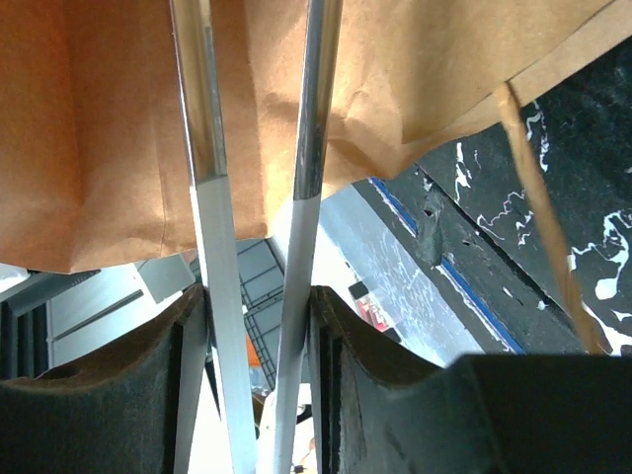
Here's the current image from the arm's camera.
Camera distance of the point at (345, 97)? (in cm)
15.7 cm
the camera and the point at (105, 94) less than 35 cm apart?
yes
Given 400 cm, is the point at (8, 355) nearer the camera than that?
yes
